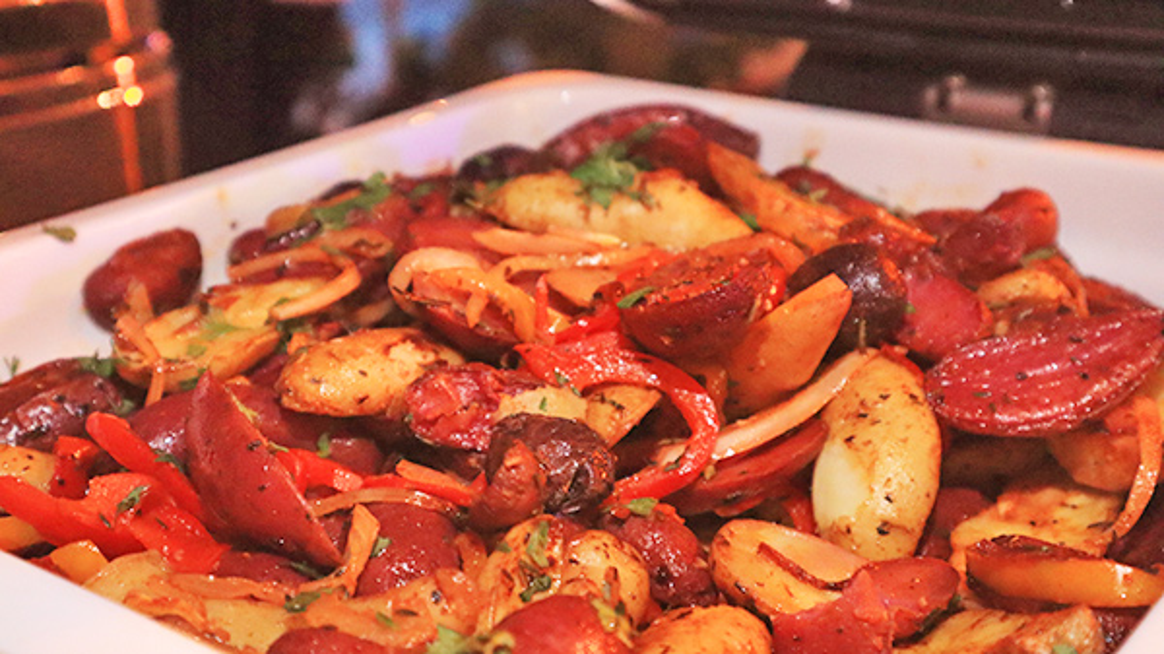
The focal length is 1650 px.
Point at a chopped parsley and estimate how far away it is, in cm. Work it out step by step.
Location: (350, 204)
Edge pixels: (317, 220), (390, 185)
Span in the image = √((390 - 317)² + (220 - 185)²) = 81 px
True span ≈ 2.0 cm
Distance from the camera = focal length · true span / span in the image = 1650 · 2.0 / 81 = 40.7 cm
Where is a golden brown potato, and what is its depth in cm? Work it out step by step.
Location: (625, 212)
Edge pixels: (489, 198), (749, 228)
Span in the image = √((749 - 489)² + (228 - 198)²) = 262 px
True span ≈ 6.1 cm
Distance from the camera = focal length · true span / span in the image = 1650 · 6.1 / 262 = 38.4 cm
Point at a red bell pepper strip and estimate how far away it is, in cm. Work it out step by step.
Location: (639, 373)
Edge pixels: (522, 344), (707, 464)
Span in the image = √((707 - 522)² + (464 - 344)²) = 221 px
True span ≈ 4.5 cm
Distance from the camera = focal length · true span / span in the image = 1650 · 4.5 / 221 = 33.6 cm
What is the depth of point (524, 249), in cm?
37.9
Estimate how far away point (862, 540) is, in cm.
32.7
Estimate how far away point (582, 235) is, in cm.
38.4
